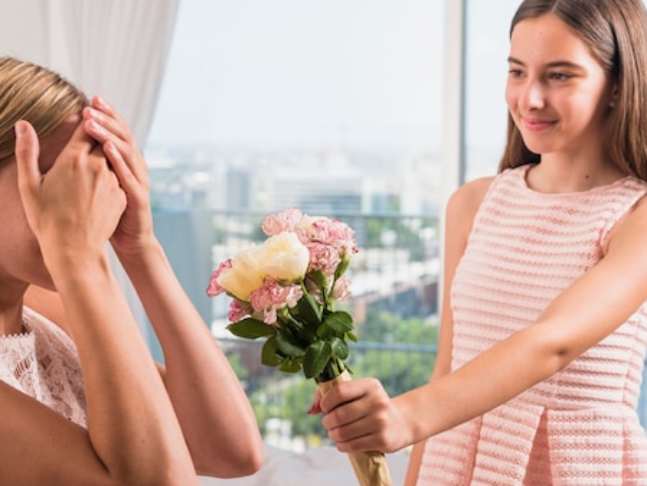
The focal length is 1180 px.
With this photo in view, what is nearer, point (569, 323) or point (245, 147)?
point (569, 323)

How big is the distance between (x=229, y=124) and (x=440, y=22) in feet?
3.43

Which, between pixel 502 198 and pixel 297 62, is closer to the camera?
pixel 502 198

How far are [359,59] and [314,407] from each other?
3.53 metres

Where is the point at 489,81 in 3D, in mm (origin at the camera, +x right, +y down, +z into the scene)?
(656, -639, 4724)

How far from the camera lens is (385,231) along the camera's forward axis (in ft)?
17.4

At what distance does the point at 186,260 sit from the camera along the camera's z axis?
540 cm

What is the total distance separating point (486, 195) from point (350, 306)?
10.5 ft

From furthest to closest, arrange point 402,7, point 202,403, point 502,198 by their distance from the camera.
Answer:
point 402,7, point 502,198, point 202,403

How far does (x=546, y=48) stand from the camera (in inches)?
78.6

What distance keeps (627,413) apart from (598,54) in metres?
0.60

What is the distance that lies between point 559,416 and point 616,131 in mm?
492

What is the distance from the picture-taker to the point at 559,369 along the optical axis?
5.95ft

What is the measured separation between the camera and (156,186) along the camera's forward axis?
5.46 meters

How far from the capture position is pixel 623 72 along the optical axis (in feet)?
6.62

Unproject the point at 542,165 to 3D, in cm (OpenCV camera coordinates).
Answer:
(40, -14, 217)

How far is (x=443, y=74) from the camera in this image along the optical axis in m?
4.85

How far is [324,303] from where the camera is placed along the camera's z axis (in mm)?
1573

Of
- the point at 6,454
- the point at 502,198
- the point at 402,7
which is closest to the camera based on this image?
the point at 6,454

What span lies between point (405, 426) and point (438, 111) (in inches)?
138

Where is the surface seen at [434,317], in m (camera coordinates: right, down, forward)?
(0.49, 0.33, 5.20)

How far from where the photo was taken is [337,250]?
157cm

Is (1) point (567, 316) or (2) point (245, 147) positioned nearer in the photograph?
(1) point (567, 316)
